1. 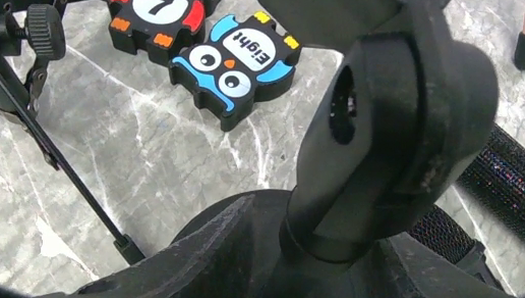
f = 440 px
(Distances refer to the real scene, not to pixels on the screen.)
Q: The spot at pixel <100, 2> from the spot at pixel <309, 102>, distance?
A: 14.3 centimeters
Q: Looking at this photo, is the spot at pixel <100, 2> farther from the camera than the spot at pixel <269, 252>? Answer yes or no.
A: yes
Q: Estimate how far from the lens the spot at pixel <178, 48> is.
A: 26.5 centimeters
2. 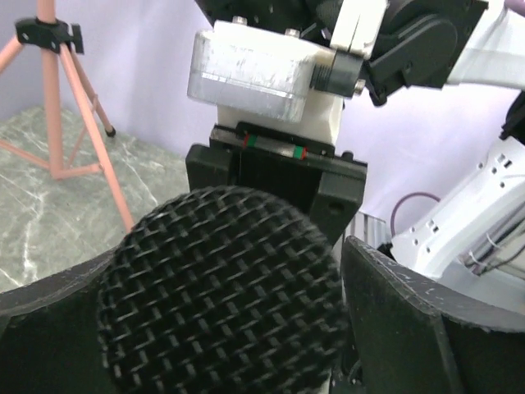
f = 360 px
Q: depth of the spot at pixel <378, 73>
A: 21.3 centimeters
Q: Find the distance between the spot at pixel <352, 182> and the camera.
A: 16.3 centimeters
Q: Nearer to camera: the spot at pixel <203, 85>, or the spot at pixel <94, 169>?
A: the spot at pixel <203, 85>
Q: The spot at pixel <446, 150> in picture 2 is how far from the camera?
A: 65.9 centimeters
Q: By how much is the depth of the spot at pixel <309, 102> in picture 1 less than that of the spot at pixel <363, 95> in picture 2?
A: 36.8 centimeters
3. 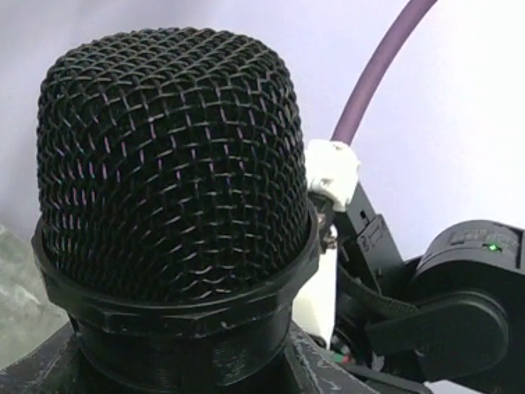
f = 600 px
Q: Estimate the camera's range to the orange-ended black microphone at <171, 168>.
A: 8.6 centimeters
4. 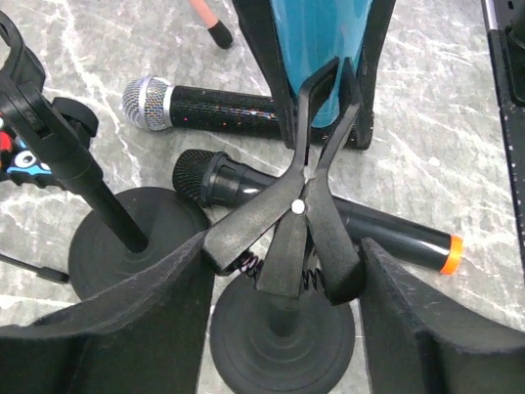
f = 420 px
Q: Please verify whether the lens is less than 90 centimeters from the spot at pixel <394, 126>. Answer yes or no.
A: yes
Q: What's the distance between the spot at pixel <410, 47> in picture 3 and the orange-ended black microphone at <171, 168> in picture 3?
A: 46.7 centimeters
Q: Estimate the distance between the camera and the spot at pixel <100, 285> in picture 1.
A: 8.3 centimeters
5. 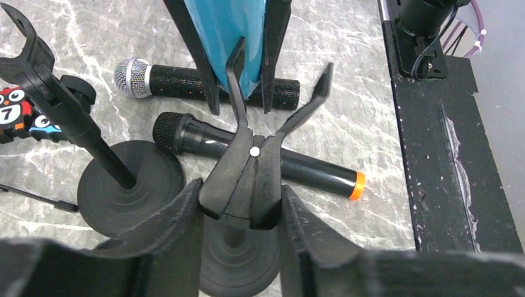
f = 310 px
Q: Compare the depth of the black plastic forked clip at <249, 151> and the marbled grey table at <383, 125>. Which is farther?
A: the marbled grey table
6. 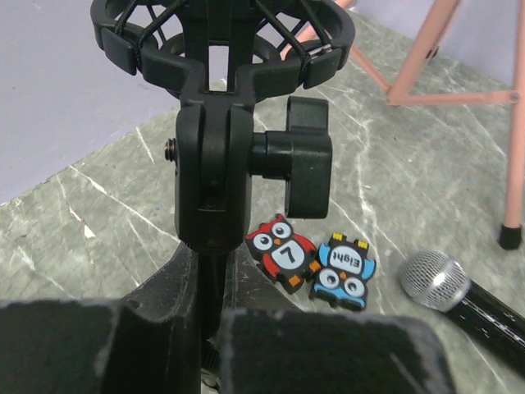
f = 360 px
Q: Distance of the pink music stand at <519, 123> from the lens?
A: 33.7 centimeters
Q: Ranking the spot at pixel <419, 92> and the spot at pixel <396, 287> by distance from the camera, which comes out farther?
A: the spot at pixel <419, 92>
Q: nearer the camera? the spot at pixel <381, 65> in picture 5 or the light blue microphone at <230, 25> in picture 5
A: the light blue microphone at <230, 25> in picture 5
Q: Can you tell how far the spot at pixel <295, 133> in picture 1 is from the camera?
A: 26.2 centimeters
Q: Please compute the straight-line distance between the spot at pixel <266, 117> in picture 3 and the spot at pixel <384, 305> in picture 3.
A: 18.1 centimeters
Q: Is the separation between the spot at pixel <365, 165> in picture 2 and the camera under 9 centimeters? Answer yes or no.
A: no
